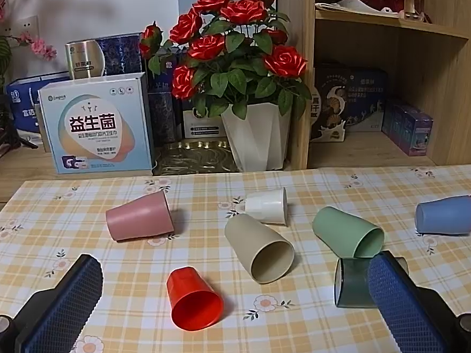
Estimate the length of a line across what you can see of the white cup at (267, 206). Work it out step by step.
True size ≈ 6.9 cm
Opposite edges: (245, 207), (286, 206)
Size in pixels = √((286 − 245)² + (207 − 206)²) = 41 px
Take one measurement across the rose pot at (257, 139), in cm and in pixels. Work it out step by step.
True size ≈ 13.5 cm
Opposite edges: (228, 140), (288, 134)
Size in pixels = √((288 − 228)² + (140 − 134)²) = 60 px
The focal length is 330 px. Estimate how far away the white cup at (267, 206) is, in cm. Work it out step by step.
Depth = focal length × true size ÷ size in pixels = 330 × 6.9 ÷ 41 = 55.5 cm
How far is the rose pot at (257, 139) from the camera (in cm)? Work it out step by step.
Depth = focal length × true size ÷ size in pixels = 330 × 13.5 ÷ 60 = 74.2 cm
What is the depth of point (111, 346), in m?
0.343
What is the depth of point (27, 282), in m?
0.424
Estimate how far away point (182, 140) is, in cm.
96.9
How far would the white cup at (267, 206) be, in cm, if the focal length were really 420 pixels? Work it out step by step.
Depth = focal length × true size ÷ size in pixels = 420 × 6.9 ÷ 41 = 70.7 cm
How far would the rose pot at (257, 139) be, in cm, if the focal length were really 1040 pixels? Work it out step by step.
Depth = focal length × true size ÷ size in pixels = 1040 × 13.5 ÷ 60 = 234.0 cm
